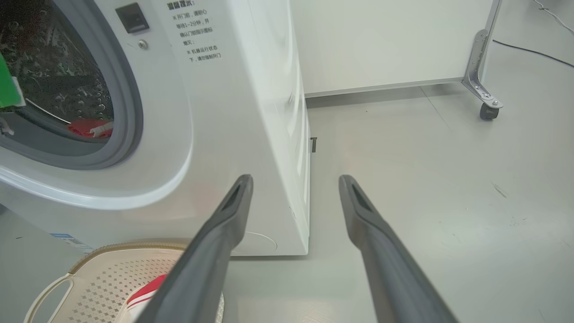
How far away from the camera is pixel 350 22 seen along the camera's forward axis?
68.7cm

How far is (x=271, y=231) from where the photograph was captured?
15.78 inches

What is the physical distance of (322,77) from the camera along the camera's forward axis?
0.819 meters

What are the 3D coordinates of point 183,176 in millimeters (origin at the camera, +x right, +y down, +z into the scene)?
(-146, -2, 305)

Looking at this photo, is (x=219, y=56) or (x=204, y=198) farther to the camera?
(x=204, y=198)

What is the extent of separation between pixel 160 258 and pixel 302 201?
0.307 metres

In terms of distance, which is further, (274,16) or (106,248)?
(106,248)

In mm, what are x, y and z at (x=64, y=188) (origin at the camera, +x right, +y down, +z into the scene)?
(-400, 20, 374)

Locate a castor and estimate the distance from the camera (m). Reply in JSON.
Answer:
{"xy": [489, 112], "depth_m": 0.671}

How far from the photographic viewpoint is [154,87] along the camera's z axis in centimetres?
23.6

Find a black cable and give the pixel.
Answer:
[534,51]

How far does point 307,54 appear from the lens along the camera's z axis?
769mm

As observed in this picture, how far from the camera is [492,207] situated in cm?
48.2

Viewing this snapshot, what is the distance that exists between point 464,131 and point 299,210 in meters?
0.639

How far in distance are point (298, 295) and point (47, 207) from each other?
1.702 feet

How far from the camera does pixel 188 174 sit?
11.84 inches

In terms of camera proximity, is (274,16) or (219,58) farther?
(274,16)

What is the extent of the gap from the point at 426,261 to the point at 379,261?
46.7cm

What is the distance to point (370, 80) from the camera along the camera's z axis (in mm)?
806
